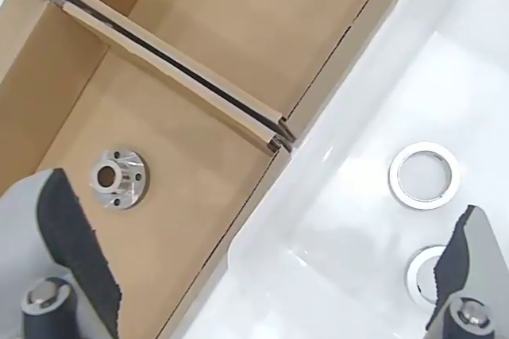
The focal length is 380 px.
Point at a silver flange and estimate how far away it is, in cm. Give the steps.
Location: (118, 175)
Endpoints: (119, 148), (119, 209)
Apparent size = 209 − 148 = 61 px
Actual size ≈ 5.4 cm
Depth = focal length × actual size / apparent size = 380 × 5.4 / 61 = 33.6 cm
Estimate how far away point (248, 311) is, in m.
0.308
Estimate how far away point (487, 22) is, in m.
0.283
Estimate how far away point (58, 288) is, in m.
0.079
